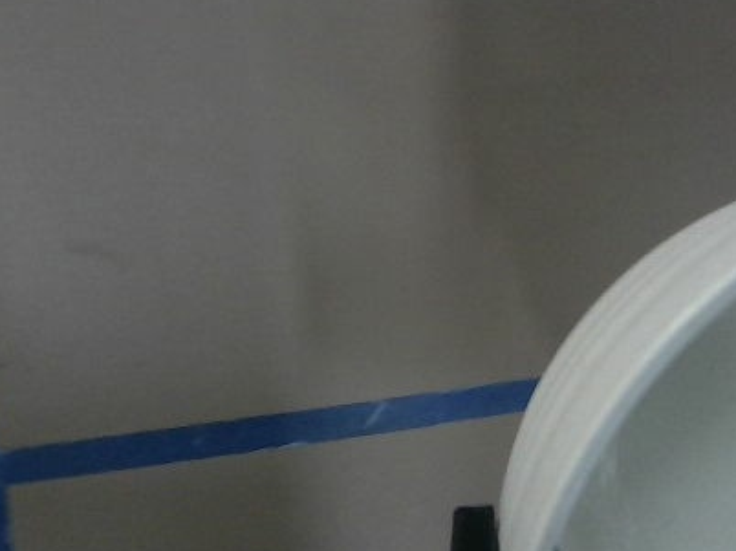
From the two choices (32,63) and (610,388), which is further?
(32,63)

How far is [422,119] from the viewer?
233mm

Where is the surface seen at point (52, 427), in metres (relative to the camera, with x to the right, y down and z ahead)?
(-0.084, 0.040, 0.233)

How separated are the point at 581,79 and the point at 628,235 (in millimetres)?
48

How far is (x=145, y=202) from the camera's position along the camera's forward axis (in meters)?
0.227

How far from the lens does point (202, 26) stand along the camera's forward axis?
0.724 ft

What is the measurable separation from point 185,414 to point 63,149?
0.077 meters

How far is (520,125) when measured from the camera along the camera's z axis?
237mm

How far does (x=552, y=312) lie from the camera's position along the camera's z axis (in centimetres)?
24.8

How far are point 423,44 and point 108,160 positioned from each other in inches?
3.47

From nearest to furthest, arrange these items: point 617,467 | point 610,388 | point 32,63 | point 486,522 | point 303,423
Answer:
point 610,388
point 486,522
point 617,467
point 32,63
point 303,423

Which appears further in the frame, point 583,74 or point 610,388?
point 583,74

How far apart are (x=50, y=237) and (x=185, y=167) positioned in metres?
0.039

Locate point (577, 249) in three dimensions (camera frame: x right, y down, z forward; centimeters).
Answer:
(6.2, -0.8, 24.6)

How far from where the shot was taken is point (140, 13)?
0.218 metres

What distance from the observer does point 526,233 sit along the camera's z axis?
242 mm

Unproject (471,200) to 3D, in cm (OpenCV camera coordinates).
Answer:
(2.9, -2.1, 23.8)

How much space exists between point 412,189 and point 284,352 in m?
0.058

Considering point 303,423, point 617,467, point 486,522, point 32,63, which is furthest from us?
point 303,423

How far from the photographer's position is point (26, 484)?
0.235m

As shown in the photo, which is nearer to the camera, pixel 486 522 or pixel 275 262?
pixel 486 522

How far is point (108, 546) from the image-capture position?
0.791ft

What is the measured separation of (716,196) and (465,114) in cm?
8.2
